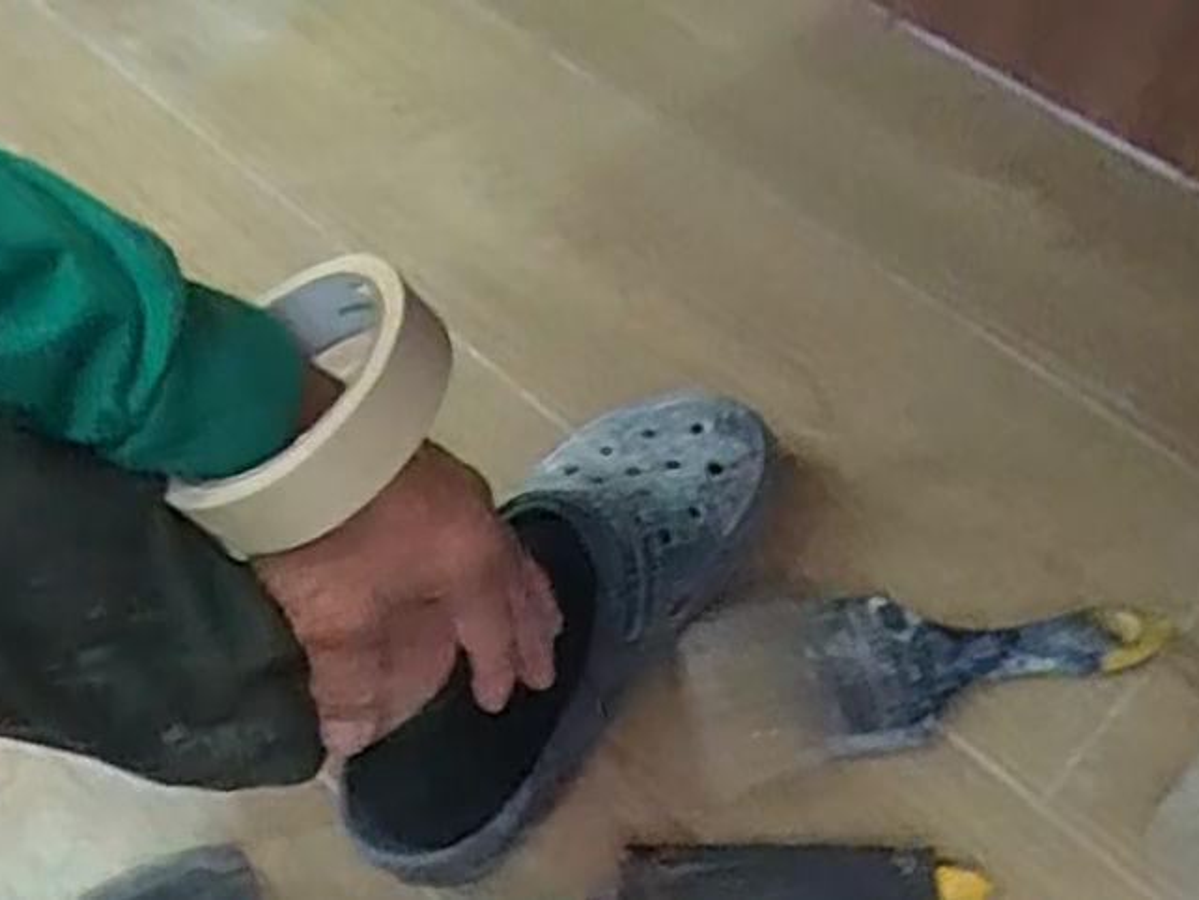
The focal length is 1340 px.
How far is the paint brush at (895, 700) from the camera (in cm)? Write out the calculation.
Opposite edges: (690, 749), (1168, 619)
Actual size parallel to the image plane: about 21.9 cm
Apparent size = sqrt((1168 - 690)^2 + (749 - 619)^2) = 495 px
Distance from the camera = focal length * actual size / apparent size = 1340 * 21.9 / 495 = 59.3 cm
